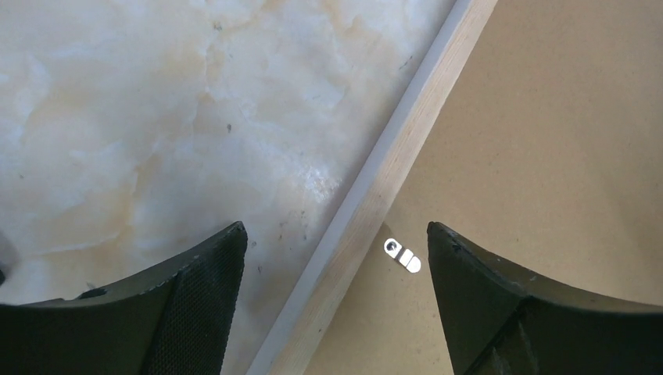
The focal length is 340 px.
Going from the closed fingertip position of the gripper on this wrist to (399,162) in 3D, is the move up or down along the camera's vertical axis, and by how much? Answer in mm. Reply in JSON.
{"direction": "up", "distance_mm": 33}

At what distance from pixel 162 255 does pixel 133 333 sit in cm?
8.6

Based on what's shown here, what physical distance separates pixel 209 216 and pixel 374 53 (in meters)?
0.12

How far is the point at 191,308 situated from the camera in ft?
0.30

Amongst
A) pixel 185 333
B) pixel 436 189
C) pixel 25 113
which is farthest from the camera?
pixel 436 189

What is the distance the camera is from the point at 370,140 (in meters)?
0.18

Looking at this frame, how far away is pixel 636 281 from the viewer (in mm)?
251

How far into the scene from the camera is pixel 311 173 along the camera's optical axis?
0.17 metres

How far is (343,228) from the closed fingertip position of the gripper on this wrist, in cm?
2.3

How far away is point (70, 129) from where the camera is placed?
0.13m

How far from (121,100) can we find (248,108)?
5.2 cm

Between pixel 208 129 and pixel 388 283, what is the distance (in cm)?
11.8

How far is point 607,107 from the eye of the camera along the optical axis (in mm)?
250

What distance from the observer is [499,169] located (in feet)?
0.69

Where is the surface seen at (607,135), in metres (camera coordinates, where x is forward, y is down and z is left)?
(0.249, -0.039, -0.202)

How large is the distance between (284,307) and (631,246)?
26.6 centimetres

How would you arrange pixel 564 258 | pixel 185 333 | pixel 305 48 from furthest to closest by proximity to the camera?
1. pixel 564 258
2. pixel 305 48
3. pixel 185 333

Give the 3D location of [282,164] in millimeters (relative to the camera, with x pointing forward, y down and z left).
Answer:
(163, -11, 26)

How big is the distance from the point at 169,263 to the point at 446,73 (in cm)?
17.7

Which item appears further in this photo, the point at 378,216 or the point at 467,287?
the point at 378,216

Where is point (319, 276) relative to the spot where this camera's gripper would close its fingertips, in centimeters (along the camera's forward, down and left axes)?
(1.7, 2.5, 0.9)

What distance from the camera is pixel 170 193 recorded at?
0.14m

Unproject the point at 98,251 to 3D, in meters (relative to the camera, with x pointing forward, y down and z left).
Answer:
(0.134, 0.026, 0.096)

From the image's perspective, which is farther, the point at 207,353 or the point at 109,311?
the point at 207,353

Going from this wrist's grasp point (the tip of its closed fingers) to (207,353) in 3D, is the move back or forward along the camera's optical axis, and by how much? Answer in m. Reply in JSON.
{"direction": "back", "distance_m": 0.047}

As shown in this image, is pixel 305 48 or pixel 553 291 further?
pixel 305 48

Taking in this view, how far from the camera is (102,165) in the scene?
0.447 ft
